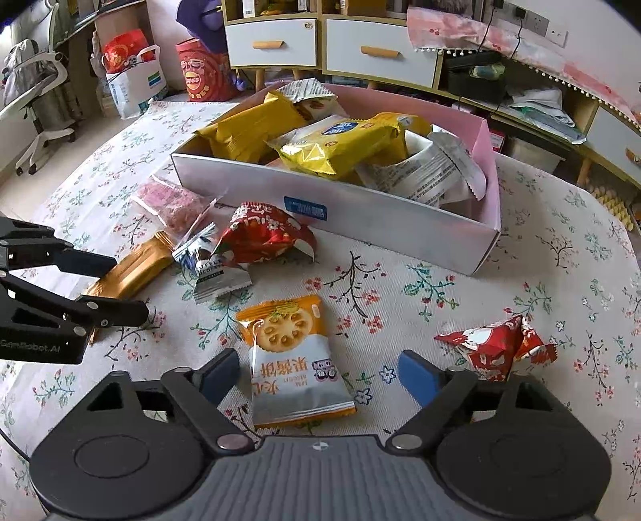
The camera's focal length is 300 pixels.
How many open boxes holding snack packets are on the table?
One
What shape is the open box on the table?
Rectangular
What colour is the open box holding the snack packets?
Pink
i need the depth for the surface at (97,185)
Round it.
Roughly 11 inches
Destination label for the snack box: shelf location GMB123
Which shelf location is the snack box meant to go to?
The snack box should go to shelf location GMB123.
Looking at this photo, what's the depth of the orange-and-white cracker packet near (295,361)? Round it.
Roughly 6 inches
